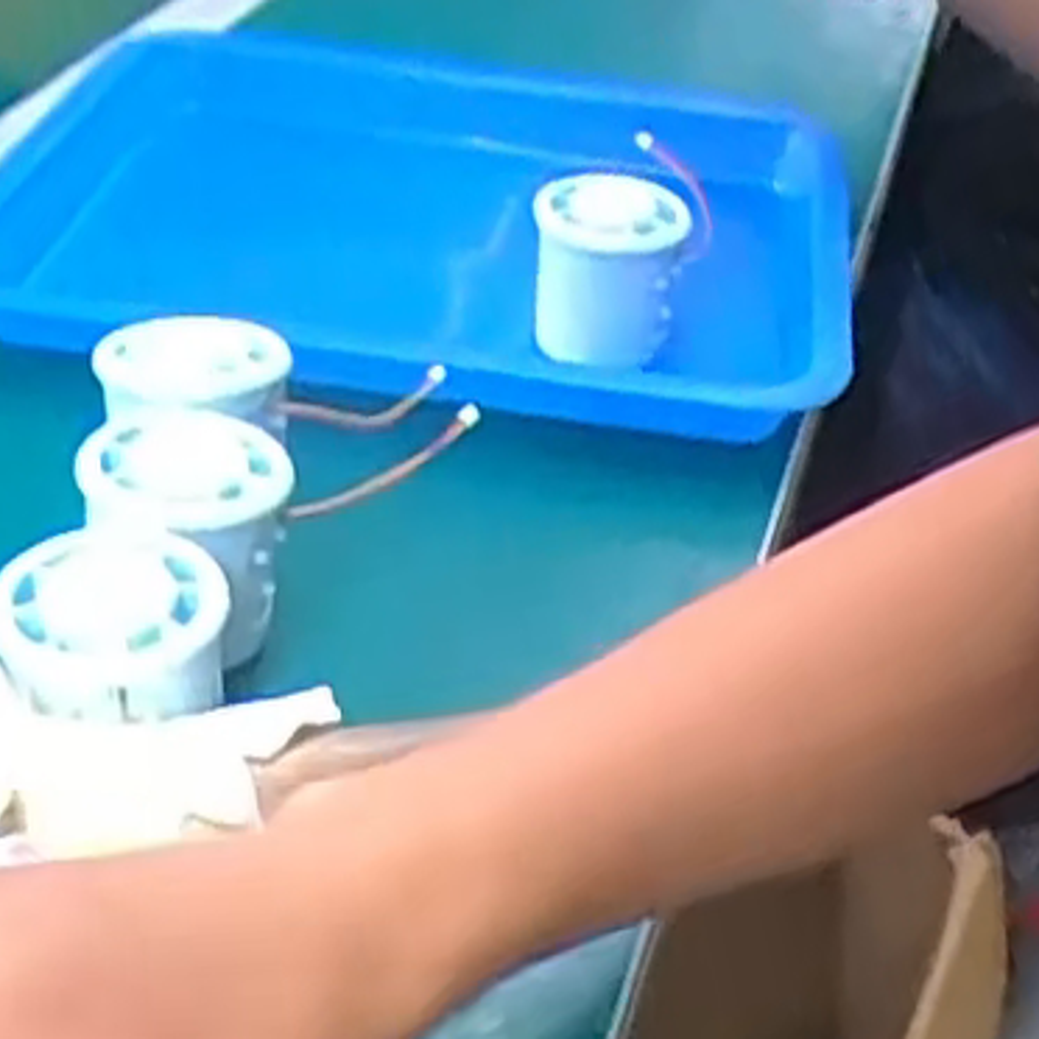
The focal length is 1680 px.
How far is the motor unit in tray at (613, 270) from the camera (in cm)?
61.8
